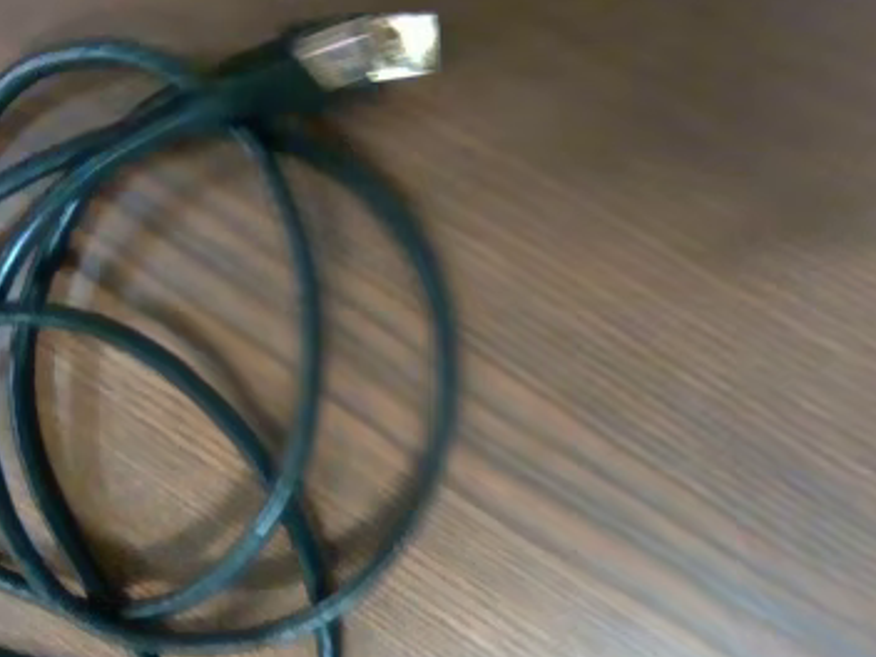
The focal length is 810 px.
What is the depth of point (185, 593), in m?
0.200
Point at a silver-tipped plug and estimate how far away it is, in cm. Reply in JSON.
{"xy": [382, 46], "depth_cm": 17.3}
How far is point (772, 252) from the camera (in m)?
0.167
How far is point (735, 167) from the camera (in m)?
0.167
